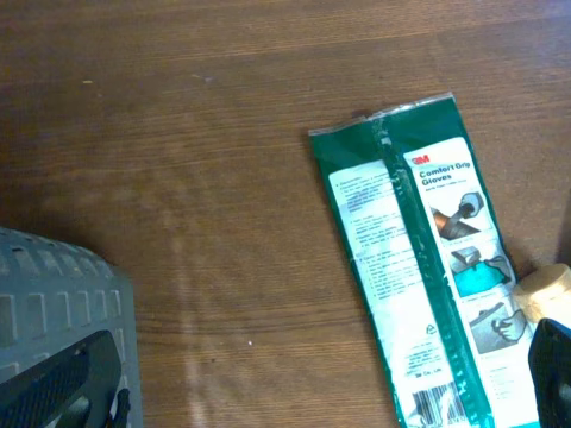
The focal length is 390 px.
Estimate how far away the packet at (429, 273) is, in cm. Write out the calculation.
True span ~ 12.6 cm
Edge pixels: (362, 295), (503, 251)
Span in pixels = sqrt((503 - 362)**2 + (295 - 251)**2) = 148 px
Depth = focal length * true span / span in pixels = 390 * 12.6 / 148 = 33.2 cm
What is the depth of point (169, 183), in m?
0.374
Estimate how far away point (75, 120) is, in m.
0.391
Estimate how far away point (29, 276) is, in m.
0.219
